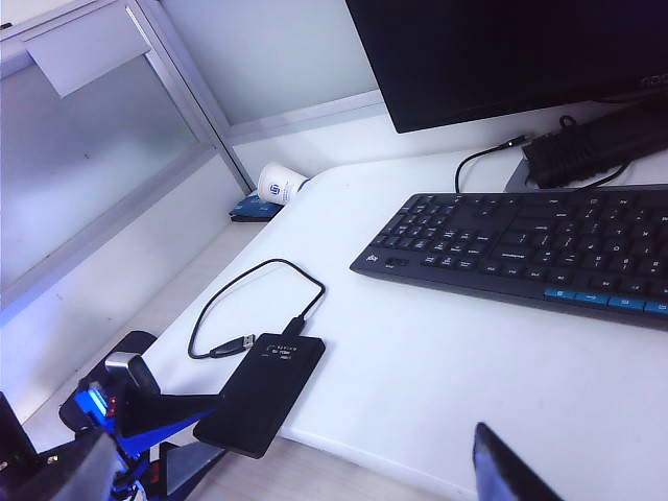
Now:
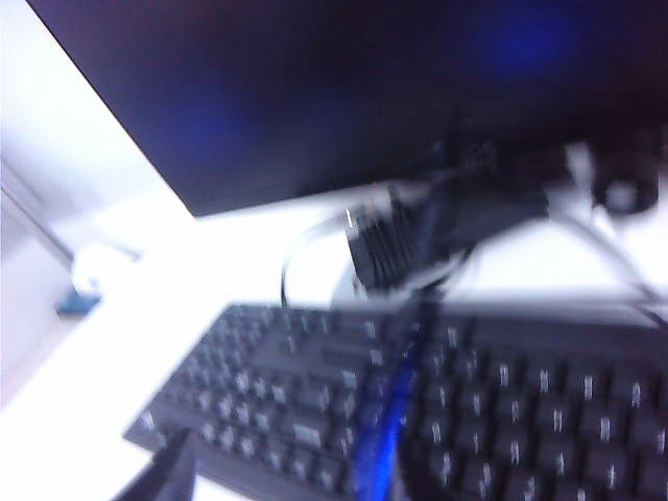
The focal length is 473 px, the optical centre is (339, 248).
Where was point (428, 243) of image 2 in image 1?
[596, 153]
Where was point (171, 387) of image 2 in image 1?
[386, 242]
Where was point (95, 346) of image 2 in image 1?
[294, 228]
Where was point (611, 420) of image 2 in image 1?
out of view
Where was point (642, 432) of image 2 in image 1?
out of view
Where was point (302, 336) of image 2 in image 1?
[493, 209]
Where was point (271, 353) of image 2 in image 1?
[469, 220]
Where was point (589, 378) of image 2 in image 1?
out of view
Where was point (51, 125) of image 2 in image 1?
[267, 60]
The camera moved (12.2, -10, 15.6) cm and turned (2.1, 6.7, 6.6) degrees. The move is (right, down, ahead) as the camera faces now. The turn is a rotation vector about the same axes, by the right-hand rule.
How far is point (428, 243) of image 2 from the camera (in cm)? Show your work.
In image 1: (596, 153)
Lens distortion: small
Corrected for the turn = (596, 153) rotated by (-2.1, -6.7, -6.6) degrees = (516, 151)
Disparity in y = 151 - 243 = -92 px
Pixels from centre = 151 - 248 = -97 px
Depth = (focal length * move down - pixels from centre * move ahead) / disparity = (473 * (-10) - (-97) * 15.6) / (-92) = (-4730 - (-1513.2)) / (-92) = -3216.8 / (-92) = 35.0 cm
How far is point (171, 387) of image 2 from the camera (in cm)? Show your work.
In image 1: (386, 242)
Lens distortion: small
Corrected for the turn = (386, 242) rotated by (-2.1, -6.7, -6.6) degrees = (331, 257)
Disparity in x = 331 - 171 = 160 px
Pixels from centre = 331 - 339 = -8 px
Depth = (focal length * move right - pixels from centre * move ahead) / disparity = (473 * 12.2 - (-8) * 15.6) / 160 = (5770.6 - (-124.8)) / 160 = 5895.4 / 160 = 36.8 cm
